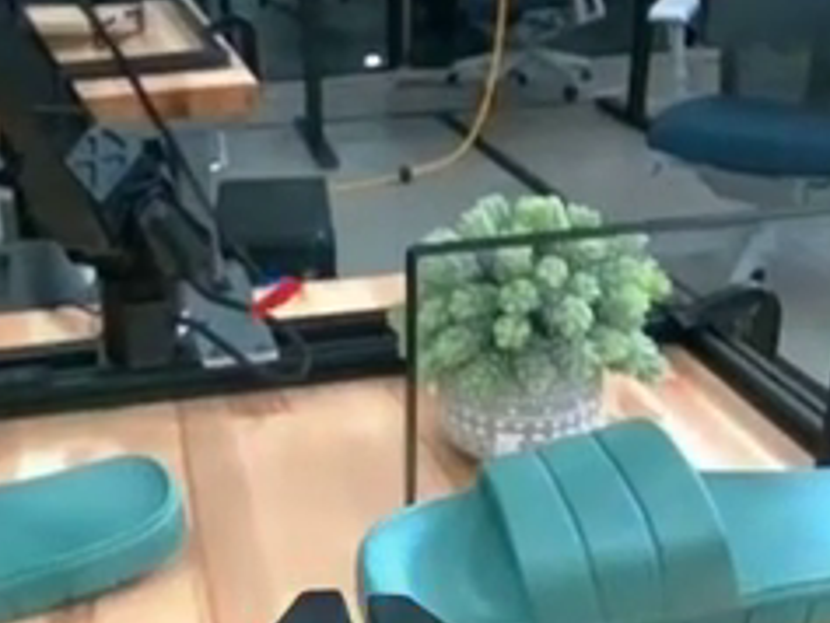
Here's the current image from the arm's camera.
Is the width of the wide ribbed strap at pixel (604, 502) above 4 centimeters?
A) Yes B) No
A
